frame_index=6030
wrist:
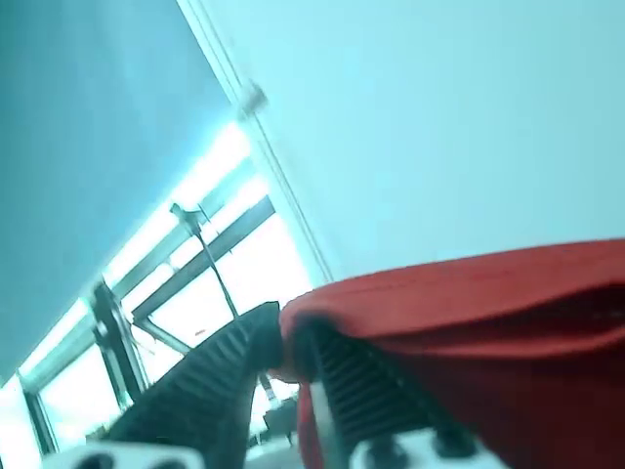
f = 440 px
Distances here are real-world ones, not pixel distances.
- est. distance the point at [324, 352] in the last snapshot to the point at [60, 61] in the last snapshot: 1232 millimetres.
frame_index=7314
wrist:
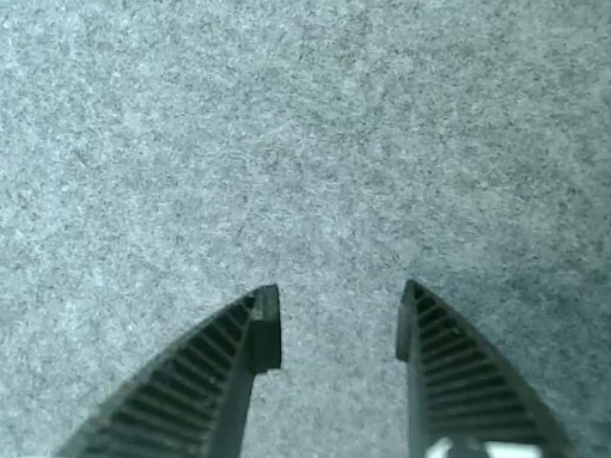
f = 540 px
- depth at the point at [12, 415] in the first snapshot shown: 2291 millimetres.
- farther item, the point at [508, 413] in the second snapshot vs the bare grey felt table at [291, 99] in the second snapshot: The bare grey felt table at [291, 99] in the second snapshot.
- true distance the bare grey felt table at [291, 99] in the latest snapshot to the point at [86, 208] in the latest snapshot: 93 millimetres.
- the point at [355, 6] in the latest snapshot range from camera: 205 millimetres.
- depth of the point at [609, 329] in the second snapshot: 175 millimetres.
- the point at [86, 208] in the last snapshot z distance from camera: 218 millimetres.
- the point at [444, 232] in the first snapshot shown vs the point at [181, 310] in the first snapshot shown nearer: The point at [444, 232] in the first snapshot shown.
